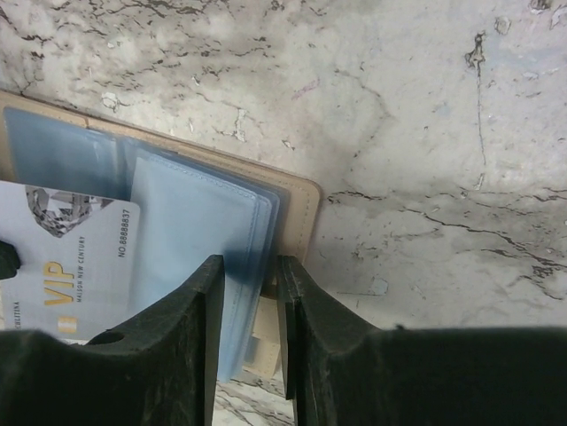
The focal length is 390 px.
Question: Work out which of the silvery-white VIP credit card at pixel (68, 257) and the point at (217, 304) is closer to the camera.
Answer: point at (217, 304)

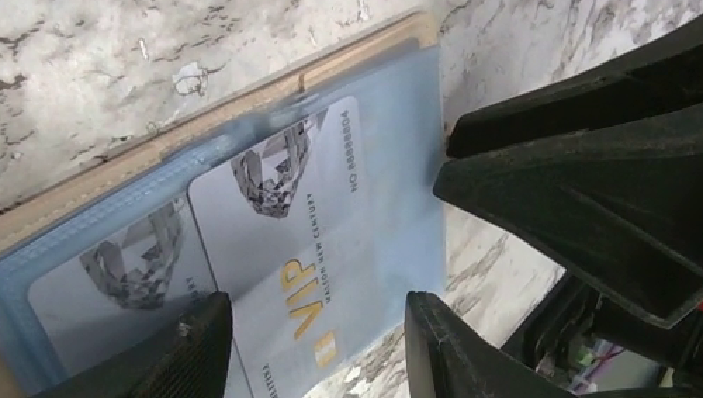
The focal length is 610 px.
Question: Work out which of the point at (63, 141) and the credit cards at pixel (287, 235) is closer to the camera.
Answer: point at (63, 141)

